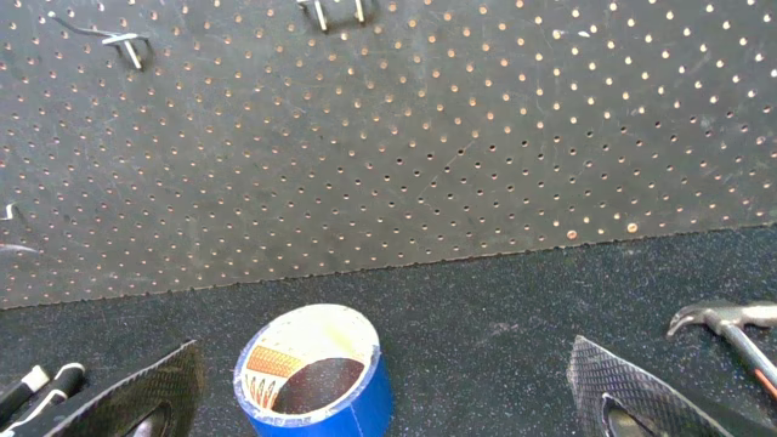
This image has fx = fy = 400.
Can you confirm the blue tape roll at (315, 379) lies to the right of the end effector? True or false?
false
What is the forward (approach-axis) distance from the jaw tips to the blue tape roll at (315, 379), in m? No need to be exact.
0.12 m
